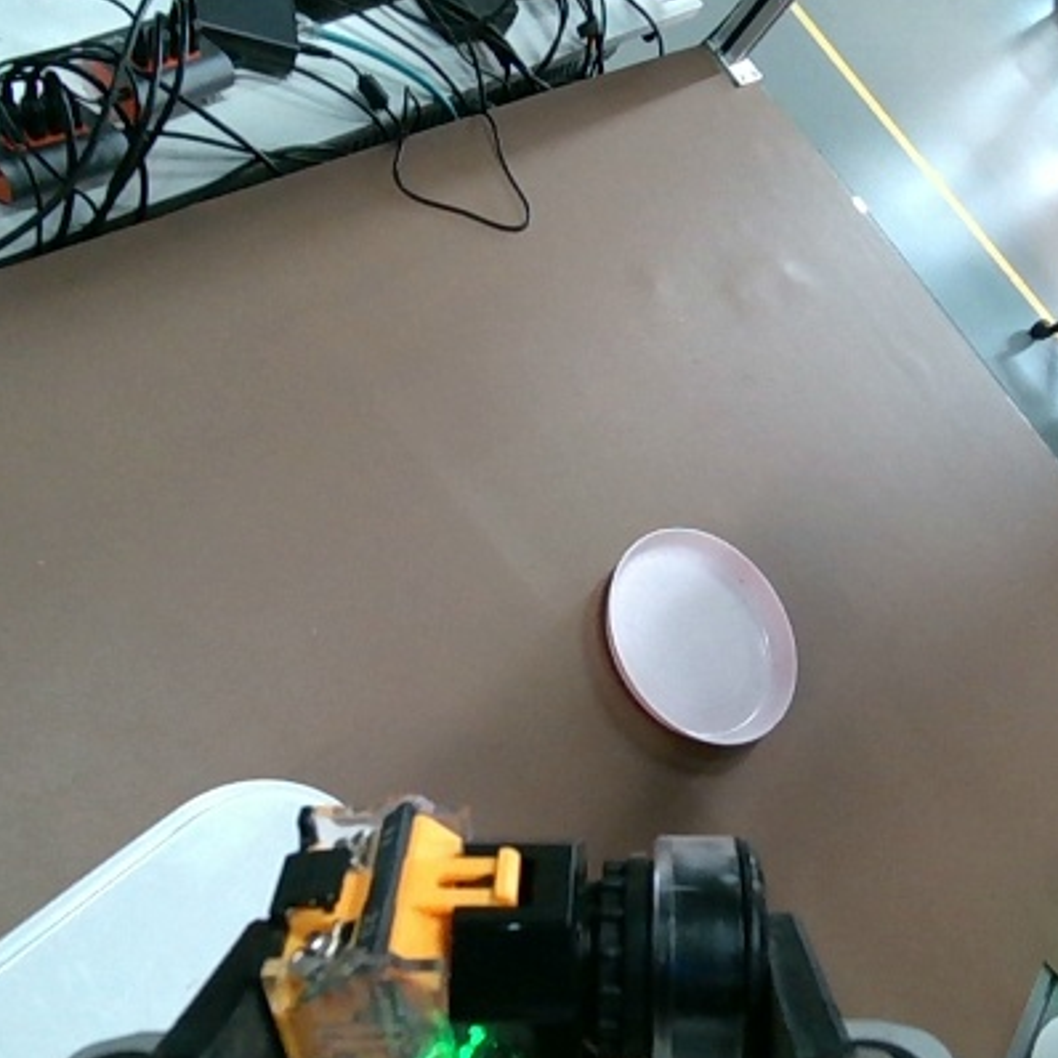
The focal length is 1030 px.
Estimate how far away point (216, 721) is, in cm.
62.5
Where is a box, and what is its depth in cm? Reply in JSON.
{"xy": [27, 984], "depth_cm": 39.2}
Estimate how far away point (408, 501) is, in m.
0.76
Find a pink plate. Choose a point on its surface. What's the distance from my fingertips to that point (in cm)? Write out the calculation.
Where the fingertips would meet: at (526, 962), depth ≈ 16.4 cm
Pink plate: at (703, 636), depth ≈ 85.1 cm
Ahead = object depth - fingertip depth = 85.1 - 16.4 = 68.7 cm
Right of the fingertips ≈ 10.2 cm
Down from the fingertips ≈ -1.0 cm
Total distance = √(ahead² + right² + down²) = √(68.7² + 10.2² + (-1.0)²) = 69.5 cm
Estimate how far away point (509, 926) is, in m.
0.13
